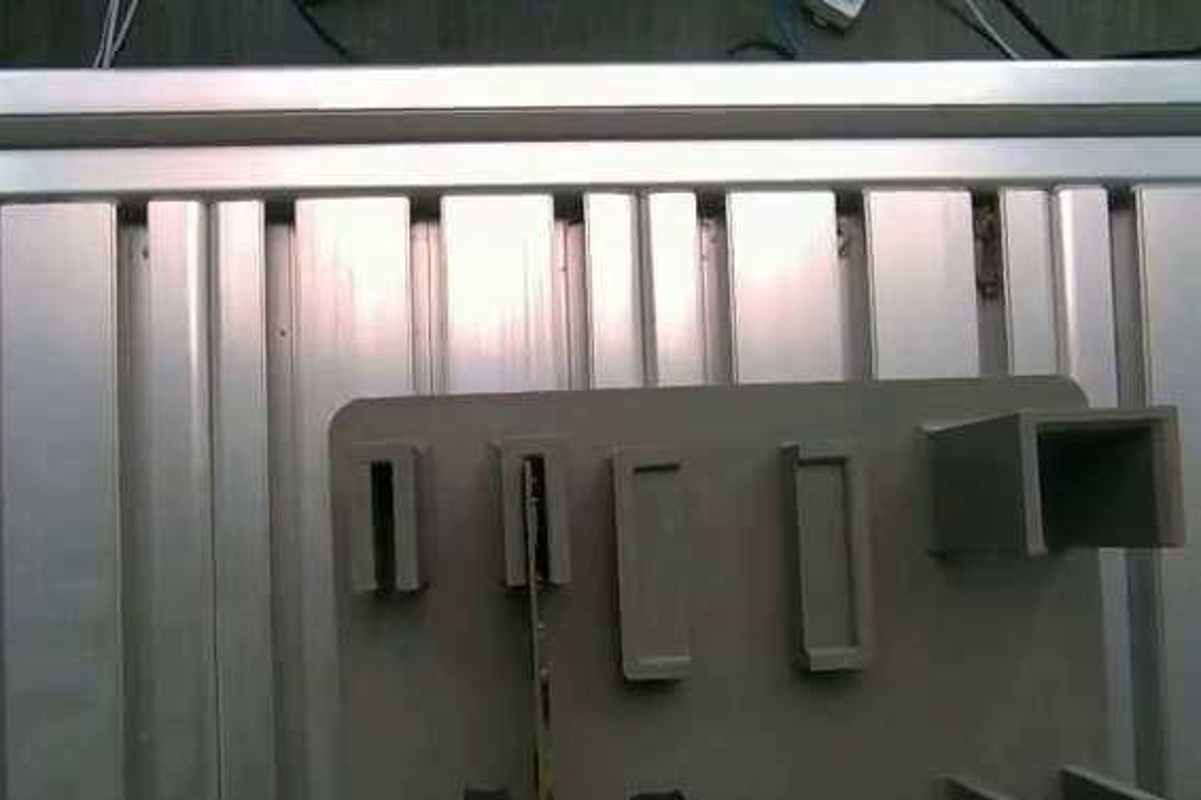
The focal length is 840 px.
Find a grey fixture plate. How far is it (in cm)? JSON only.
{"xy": [811, 773], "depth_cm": 22.3}
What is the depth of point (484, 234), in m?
0.233
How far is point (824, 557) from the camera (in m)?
0.216
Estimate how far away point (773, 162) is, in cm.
23.6
